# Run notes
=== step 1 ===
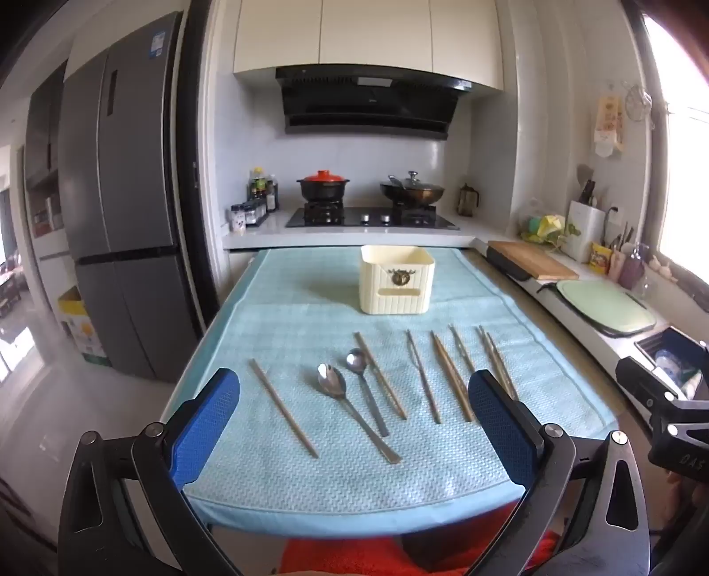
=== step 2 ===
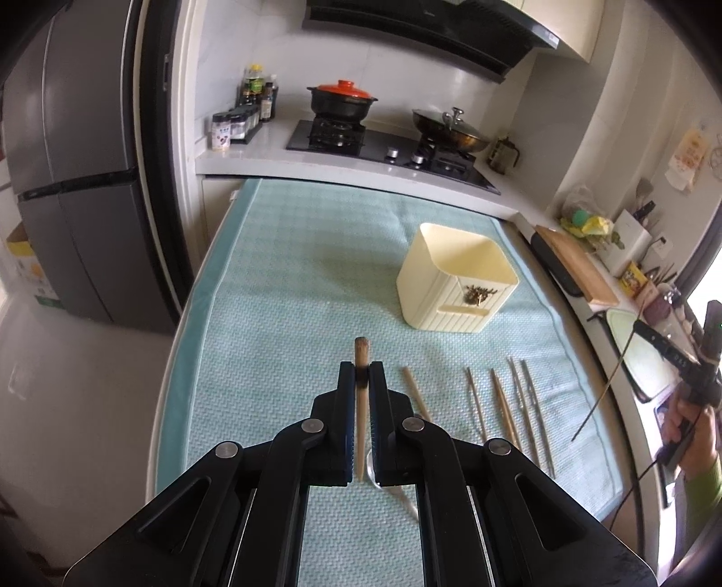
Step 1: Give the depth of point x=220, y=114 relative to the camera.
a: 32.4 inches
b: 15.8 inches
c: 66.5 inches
a
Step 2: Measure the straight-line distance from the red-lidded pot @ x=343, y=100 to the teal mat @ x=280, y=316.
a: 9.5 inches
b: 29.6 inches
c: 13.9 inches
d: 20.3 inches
b
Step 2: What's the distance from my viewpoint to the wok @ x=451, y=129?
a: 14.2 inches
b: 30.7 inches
b
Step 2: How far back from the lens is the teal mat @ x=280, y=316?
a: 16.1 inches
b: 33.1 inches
a
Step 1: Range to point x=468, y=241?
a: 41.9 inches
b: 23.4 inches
a
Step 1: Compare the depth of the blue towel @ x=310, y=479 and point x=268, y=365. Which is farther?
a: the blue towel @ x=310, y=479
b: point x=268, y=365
b
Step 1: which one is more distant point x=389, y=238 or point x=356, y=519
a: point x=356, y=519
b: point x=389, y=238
b
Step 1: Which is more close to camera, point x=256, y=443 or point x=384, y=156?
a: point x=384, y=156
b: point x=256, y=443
b
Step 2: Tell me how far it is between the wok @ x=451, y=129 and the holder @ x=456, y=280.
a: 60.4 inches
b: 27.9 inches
b
